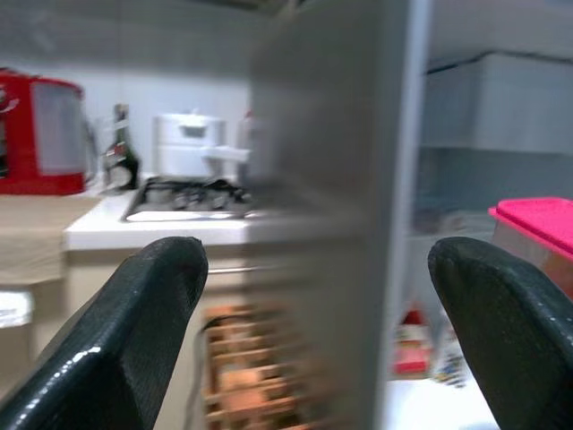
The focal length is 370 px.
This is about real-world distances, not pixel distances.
Operator: Please compute the straight-line distance between pixel <116, 125> and pixel <516, 408>.
Robot: I get 111.1 cm.
Operator: Calculate the distance from pixel <150, 399> to pixel <525, 395>.
Robot: It comes to 7.0 cm.
Operator: how about pixel <150, 399>, is it farther than 5 cm from the camera
Robot: Yes.
Operator: Report the depth value at pixel <199, 271>.
Robot: It's 9.9 cm away.
Operator: Which is the far one, pixel <12, 122> or pixel <516, 408>?
Robot: That would be pixel <12, 122>.
Operator: Any idea how far pixel <204, 325> is from pixel <199, 271>?
Robot: Looks like 65.5 cm.
Operator: Given 10 cm, is pixel <525, 395> nearer the camera than that?
Robot: Yes.
Operator: For pixel <204, 325> and pixel <116, 125>, which is farther from the camera?
Robot: Pixel <116, 125> lies farther out.
